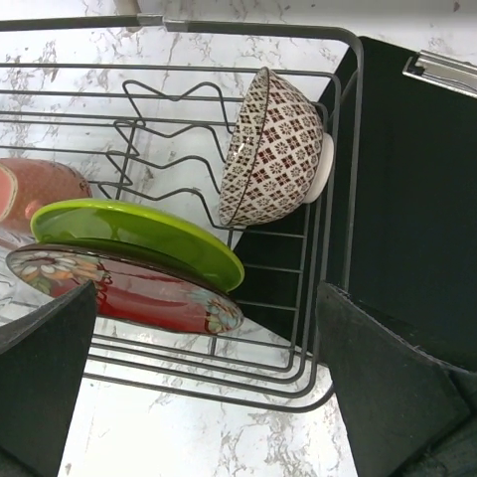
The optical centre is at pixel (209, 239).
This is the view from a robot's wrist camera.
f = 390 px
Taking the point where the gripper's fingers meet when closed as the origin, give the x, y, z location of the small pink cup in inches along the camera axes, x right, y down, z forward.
(-5.6, -2.2, 4.9)

